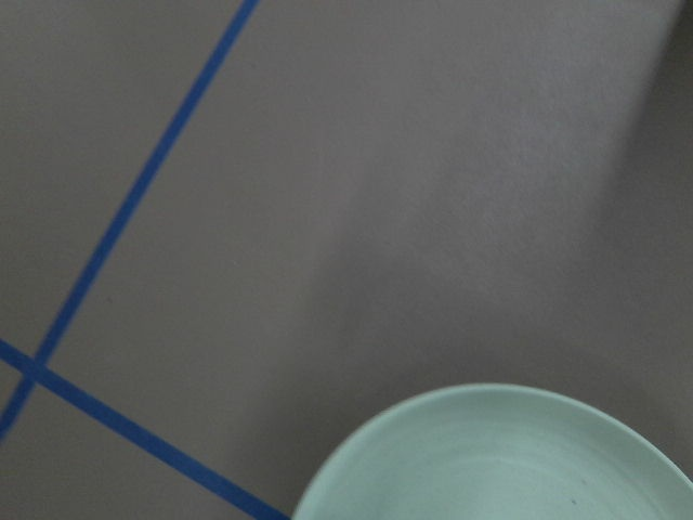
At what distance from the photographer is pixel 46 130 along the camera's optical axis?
0.316 m

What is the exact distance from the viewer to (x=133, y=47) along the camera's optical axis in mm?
323

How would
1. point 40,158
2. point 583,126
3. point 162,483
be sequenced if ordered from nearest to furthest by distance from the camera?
point 162,483
point 583,126
point 40,158

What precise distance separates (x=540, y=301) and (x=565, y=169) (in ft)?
0.259

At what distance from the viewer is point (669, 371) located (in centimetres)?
26.1

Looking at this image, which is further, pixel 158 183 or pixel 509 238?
pixel 158 183

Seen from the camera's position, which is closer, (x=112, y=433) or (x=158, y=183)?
(x=112, y=433)

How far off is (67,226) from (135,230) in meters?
0.043

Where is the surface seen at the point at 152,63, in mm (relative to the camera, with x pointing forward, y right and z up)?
(320, -125, 125)

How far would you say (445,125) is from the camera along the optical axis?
0.297 metres

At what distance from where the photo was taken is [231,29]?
32.1 cm

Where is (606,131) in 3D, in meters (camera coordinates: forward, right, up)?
(0.290, 0.151, 0.074)

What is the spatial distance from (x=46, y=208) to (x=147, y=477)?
171 mm

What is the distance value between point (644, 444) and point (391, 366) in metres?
0.125

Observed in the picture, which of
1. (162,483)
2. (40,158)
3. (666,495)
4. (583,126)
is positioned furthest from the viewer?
(40,158)

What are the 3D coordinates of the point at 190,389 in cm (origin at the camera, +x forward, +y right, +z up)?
(27.7, -8.7, -7.3)

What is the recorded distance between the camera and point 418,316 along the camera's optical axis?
274mm

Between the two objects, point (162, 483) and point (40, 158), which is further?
point (40, 158)

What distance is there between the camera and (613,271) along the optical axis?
0.897 ft

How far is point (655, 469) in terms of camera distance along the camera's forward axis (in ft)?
0.771

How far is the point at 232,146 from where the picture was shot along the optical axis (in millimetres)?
304

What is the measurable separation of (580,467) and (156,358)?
232mm
